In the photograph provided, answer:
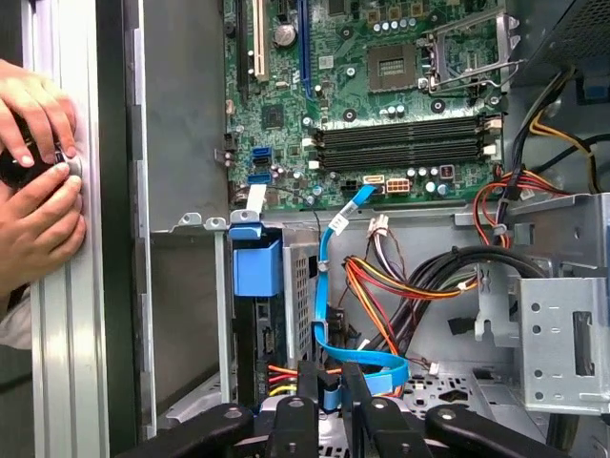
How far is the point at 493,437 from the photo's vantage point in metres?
0.09

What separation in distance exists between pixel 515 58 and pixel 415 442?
300 millimetres

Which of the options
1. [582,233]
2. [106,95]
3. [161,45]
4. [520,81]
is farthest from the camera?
[520,81]

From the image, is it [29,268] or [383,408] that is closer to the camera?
[383,408]

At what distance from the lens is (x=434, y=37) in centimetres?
31.7

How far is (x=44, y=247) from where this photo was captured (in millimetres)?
410

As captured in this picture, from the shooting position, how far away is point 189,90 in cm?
31.6

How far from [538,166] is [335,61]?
19.9cm

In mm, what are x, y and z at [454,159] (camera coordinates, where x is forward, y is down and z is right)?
(313, -62, 124)

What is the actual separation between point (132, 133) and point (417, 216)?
0.777ft

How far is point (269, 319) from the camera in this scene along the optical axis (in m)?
0.21

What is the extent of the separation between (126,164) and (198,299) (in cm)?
13.9

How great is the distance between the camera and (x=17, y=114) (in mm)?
386

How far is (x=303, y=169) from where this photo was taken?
1.149 feet

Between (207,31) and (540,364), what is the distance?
1.198 ft

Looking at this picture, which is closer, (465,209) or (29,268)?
(465,209)

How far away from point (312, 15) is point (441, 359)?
33.6 cm

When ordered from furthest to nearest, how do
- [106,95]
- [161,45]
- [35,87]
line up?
[35,87] → [161,45] → [106,95]

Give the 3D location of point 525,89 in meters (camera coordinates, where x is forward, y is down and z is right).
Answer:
(0.313, -0.122, 0.185)

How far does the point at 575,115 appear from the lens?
30.5 cm

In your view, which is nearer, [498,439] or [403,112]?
[498,439]

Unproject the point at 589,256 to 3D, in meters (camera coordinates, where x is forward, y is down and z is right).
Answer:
(0.177, 0.010, 0.135)

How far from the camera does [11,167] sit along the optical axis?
399mm
